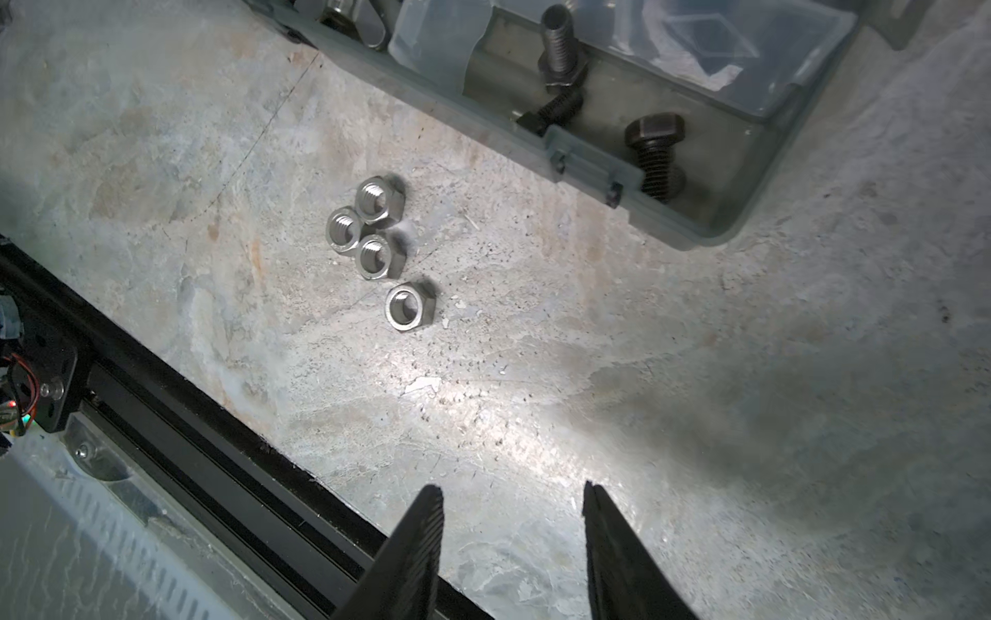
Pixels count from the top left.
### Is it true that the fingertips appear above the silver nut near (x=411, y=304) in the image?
no

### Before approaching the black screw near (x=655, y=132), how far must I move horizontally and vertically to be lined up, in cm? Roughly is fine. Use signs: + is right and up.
(+6, +8)

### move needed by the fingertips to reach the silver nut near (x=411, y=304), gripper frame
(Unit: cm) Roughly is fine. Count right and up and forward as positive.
(-5, +0, +11)

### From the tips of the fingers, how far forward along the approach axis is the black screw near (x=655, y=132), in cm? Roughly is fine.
10

